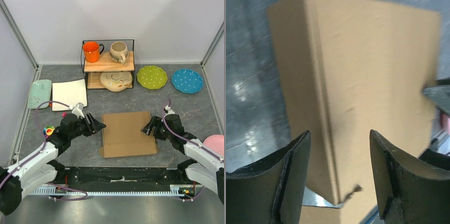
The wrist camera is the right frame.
- Left or right: which way must the jaws travel to line up with the box at pixel column 367, row 89? Tell me briefly.
- The answer is right.
- What's the along-axis gap between the gripper tips and the box at pixel column 367, row 89, in millimetres? Tell me briefly.
- Looks like 50 millimetres.
